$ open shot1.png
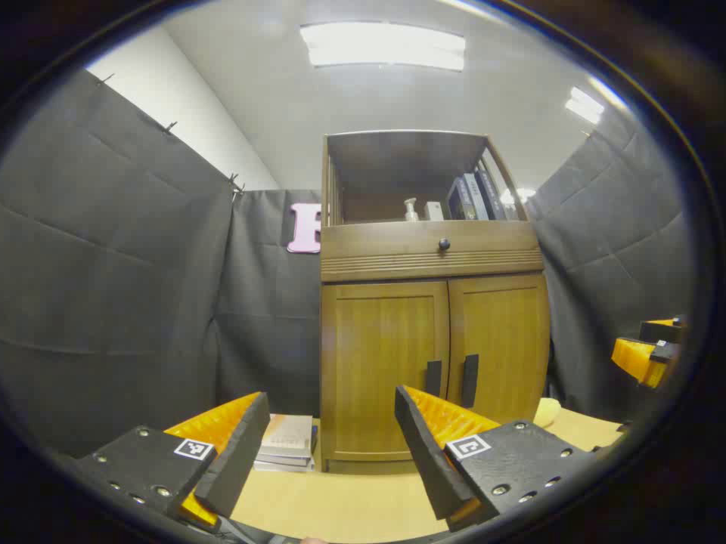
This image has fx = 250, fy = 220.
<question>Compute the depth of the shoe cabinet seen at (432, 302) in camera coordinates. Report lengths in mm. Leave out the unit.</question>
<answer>526</answer>
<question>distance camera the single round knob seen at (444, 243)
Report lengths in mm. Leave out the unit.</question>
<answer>542</answer>
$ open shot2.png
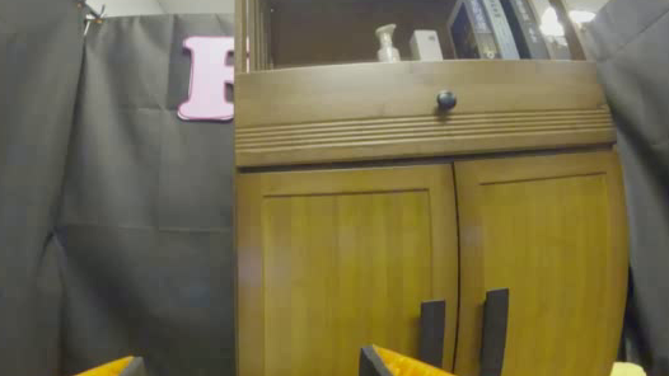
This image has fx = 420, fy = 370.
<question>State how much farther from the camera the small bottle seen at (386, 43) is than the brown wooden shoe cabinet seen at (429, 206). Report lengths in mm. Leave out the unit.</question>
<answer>319</answer>
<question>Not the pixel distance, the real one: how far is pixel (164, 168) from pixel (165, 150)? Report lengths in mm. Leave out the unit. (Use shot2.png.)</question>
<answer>64</answer>
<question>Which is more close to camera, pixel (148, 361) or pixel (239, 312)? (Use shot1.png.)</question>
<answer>pixel (148, 361)</answer>
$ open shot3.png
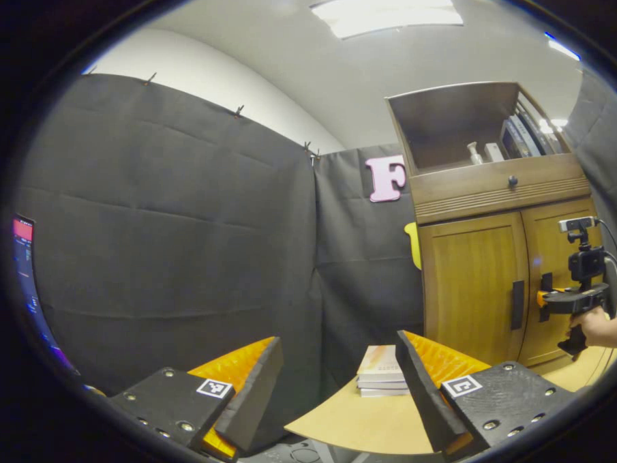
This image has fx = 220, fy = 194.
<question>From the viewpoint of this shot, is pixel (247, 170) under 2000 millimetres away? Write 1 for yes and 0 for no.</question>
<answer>1</answer>
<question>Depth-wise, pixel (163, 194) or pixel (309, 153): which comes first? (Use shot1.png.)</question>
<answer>pixel (163, 194)</answer>
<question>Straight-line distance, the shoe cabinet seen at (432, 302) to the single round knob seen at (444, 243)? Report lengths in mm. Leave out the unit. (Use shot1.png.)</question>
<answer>156</answer>
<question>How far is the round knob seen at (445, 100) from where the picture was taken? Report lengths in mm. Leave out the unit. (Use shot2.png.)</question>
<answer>531</answer>
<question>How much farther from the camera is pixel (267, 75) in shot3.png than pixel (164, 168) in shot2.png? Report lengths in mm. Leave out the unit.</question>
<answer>805</answer>
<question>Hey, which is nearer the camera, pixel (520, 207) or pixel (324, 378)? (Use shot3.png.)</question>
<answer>pixel (520, 207)</answer>
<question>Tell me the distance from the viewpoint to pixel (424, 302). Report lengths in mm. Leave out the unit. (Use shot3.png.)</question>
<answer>482</answer>
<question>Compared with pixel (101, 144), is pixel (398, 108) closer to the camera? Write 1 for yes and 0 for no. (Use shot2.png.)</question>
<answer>1</answer>
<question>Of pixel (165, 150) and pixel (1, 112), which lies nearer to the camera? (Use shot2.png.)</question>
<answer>pixel (1, 112)</answer>
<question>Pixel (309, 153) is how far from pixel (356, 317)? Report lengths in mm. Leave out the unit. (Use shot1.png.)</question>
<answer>2612</answer>
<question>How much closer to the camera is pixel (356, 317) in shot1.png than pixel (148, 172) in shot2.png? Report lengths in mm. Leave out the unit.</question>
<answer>545</answer>
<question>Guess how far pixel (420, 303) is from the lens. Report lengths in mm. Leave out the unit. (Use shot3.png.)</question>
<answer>953</answer>
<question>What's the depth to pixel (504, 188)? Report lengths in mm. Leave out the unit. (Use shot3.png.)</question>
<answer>381</answer>
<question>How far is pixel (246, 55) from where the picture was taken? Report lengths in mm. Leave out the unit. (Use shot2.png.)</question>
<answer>618</answer>
